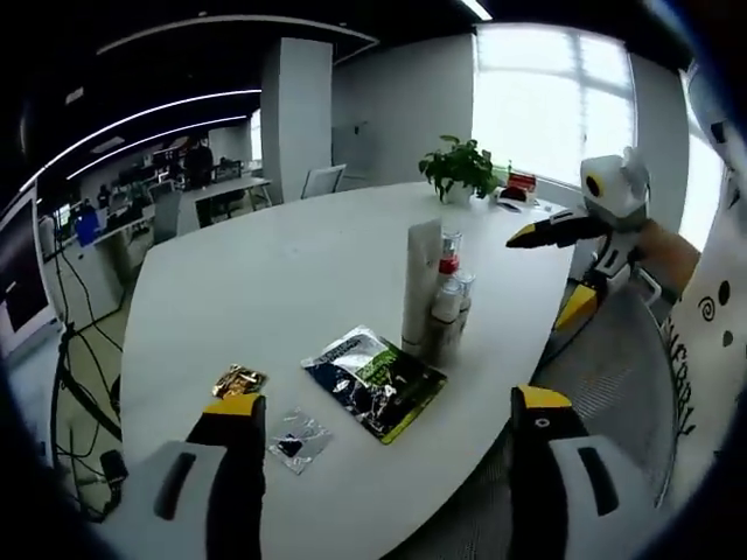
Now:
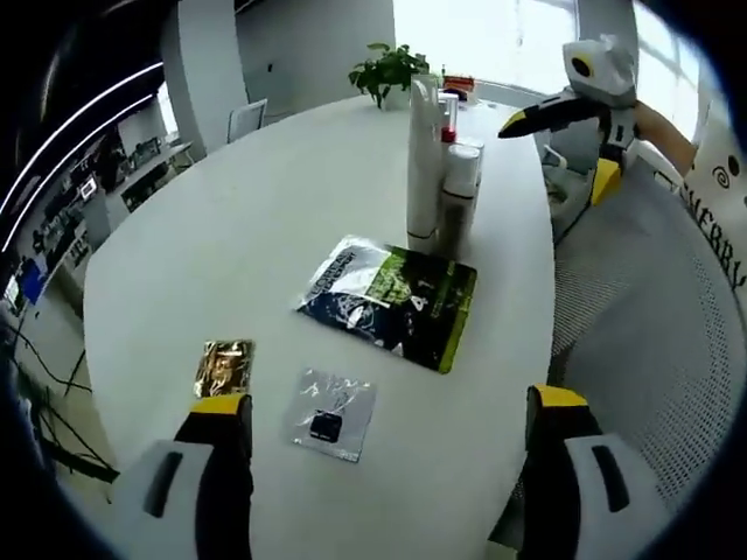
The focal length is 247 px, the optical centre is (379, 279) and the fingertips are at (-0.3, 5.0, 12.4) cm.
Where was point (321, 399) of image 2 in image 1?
[295, 427]
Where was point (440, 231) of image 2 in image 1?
[425, 343]
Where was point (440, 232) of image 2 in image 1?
[424, 344]
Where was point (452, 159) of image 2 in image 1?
[439, 291]
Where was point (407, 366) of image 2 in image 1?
[361, 430]
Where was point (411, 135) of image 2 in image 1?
[408, 270]
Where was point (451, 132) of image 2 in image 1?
[453, 264]
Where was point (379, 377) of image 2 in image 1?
[339, 430]
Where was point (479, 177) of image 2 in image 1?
[466, 304]
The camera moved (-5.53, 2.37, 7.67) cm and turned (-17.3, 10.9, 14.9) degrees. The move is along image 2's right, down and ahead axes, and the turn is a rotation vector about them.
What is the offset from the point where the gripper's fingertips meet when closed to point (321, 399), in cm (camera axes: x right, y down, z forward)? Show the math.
In image 1: (295, 427)
Lens distortion: large, but it mostly cancels out here
Corrected for the turn = (295, 427) rotated by (17.3, -10.9, -14.9) degrees = (285, 366)
Shift in x = 285 − 321 = -36 px
Pixels from centre = 285 − 379 = -94 px
Depth = (focal length × move right − pixels from centre × move ahead) ÷ shift = (247 × (-5.53) − (-94) × 7.67) ÷ (-36) = (-1365.91 − (-720.98)) ÷ (-36) = -644.93 ÷ (-36) = 17.9 cm
Right of the camera ≈ -4.7 cm
Down from the camera ≈ 9.6 cm
Offset = (right, down, depth) − fingertips = (-4.7, 9.6, 17.9) − (-0.3, 5.0, 12.4) = (-4.4, 4.6, 5.5) cm
Between the fingers? no
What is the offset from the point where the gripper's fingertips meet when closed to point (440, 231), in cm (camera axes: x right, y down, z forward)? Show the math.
In image 1: (425, 343)
Lens distortion: small
Corrected for the turn = (425, 343) rotated by (17.3, -10.9, -14.9) degrees = (382, 260)
Shift in x = 382 − 440 = -58 px
Pixels from centre = 382 − 379 = 3 px
Depth = (focal length × move right − pixels from centre × move ahead) ÷ shift = (247 × (-5.53) − 3 × 7.67) ÷ (-58) = (-1365.91 − 23.01) ÷ (-58) = -1388.92 ÷ (-58) = 23.9 cm
Right of the camera ≈ 6.1 cm
Down from the camera ≈ -4.9 cm
Offset = (right, down, depth) − fingertips = (6.1, -4.9, 23.9) − (-0.3, 5.0, 12.4) = (6.4, -9.9, 11.5) cm
Between the fingers? no
